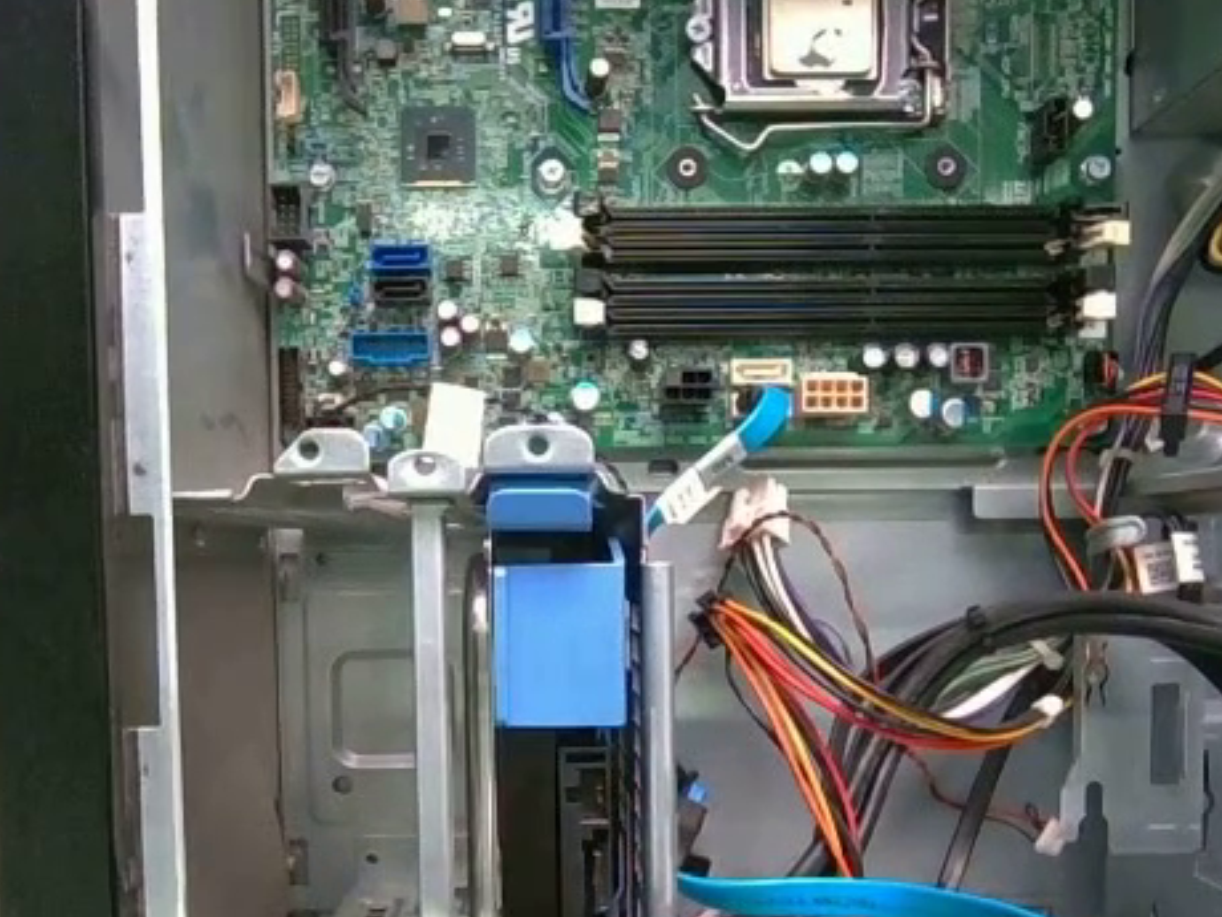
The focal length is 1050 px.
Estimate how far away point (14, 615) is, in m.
0.15
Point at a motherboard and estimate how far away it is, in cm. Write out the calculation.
Position in the image: (617, 200)
Edges: (269, 209), (1114, 209)
Span in the image = 1114 - 269 = 845 px
Real span ≈ 24.3 cm
Distance = focal length · real span / span in the image = 1050 · 24.3 / 845 = 30.2 cm
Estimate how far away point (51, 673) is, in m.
0.15
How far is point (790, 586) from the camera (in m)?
0.30
